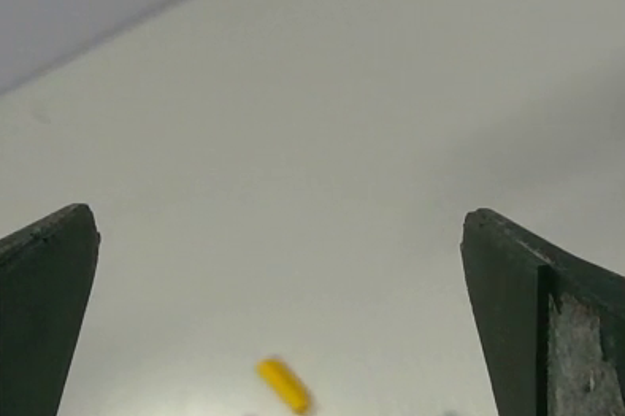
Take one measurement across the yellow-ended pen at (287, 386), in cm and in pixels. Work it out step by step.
Actual size ≈ 4.1 cm
Opposite edges: (265, 361), (309, 409)
Apparent size = √((309 − 265)² + (409 − 361)²) = 65 px
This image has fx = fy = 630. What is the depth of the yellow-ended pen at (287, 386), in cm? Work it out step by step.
Depth = focal length × actual size ÷ apparent size = 630 × 4.1 ÷ 65 = 39.7 cm
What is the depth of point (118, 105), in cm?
59.8
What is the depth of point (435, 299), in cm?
38.9
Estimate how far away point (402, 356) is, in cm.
38.0
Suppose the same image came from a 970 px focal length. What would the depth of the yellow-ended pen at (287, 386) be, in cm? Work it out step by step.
Depth = focal length × actual size ÷ apparent size = 970 × 4.1 ÷ 65 = 61.2 cm
